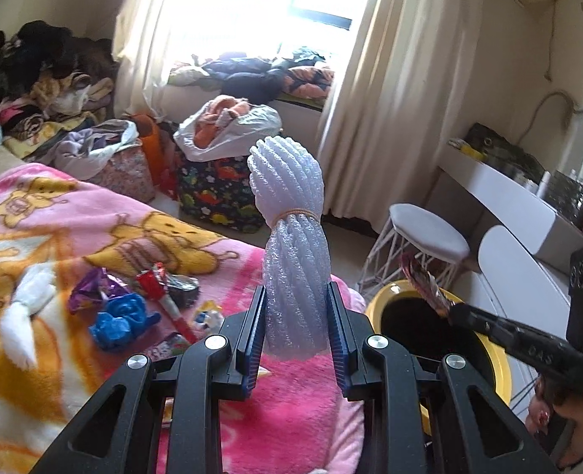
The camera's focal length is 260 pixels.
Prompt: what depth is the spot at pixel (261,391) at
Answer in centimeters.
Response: 22 cm

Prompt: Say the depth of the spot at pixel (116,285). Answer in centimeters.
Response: 25 cm

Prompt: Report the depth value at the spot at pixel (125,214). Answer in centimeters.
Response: 37 cm

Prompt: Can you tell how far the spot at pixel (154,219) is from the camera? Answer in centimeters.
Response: 39 cm

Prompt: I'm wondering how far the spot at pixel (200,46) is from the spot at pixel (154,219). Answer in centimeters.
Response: 197 cm

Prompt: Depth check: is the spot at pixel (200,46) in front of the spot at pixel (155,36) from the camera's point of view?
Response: No

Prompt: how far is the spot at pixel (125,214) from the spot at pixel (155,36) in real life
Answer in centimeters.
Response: 142 cm

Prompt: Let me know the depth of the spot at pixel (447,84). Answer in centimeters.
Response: 98 cm

